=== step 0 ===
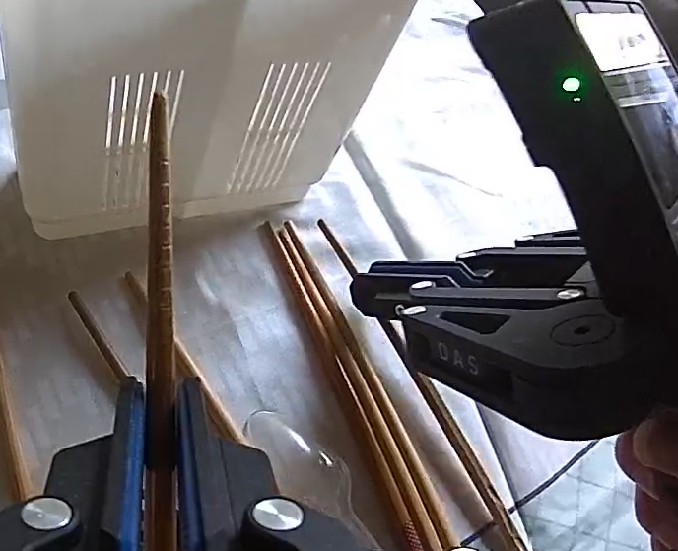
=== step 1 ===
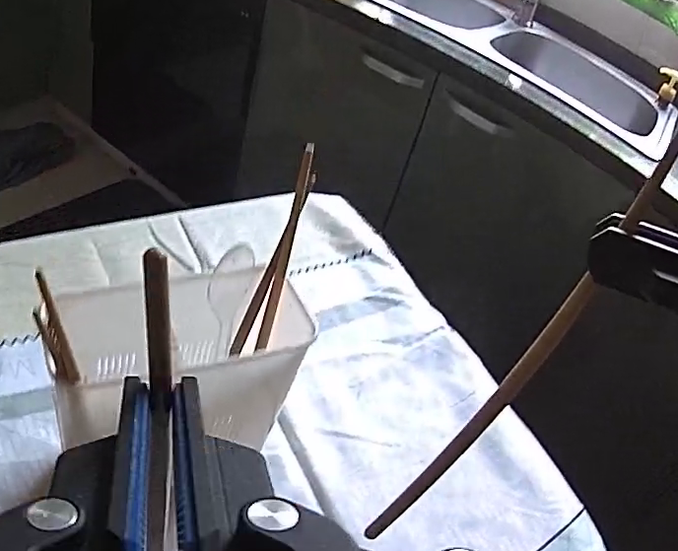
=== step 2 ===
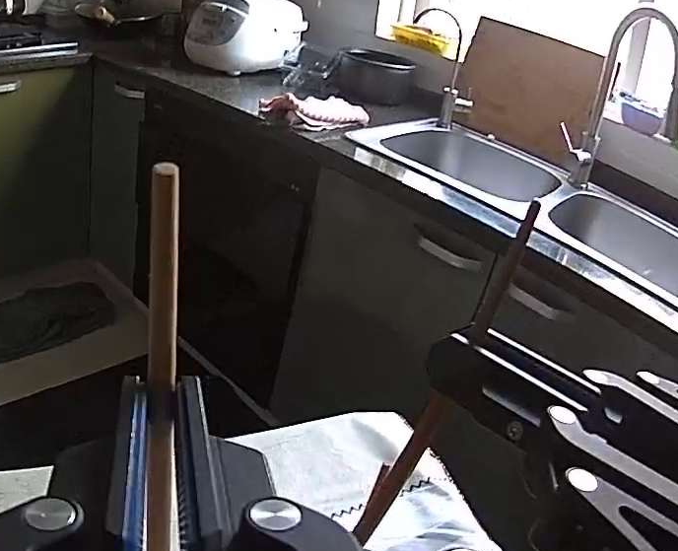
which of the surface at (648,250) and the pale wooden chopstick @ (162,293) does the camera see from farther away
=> the surface at (648,250)
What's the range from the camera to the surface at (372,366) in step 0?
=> 0.269 meters
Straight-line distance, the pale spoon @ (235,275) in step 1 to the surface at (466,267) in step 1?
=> 0.865 meters
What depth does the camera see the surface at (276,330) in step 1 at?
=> 0.347 meters
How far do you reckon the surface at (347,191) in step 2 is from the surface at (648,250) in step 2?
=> 0.675 meters
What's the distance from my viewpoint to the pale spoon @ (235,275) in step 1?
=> 0.357 meters
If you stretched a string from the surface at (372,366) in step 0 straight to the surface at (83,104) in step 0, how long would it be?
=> 0.164 meters
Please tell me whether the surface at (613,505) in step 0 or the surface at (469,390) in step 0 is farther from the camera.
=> the surface at (613,505) in step 0
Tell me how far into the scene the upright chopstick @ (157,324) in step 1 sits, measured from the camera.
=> 0.122 meters
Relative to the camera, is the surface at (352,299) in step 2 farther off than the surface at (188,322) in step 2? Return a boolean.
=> false
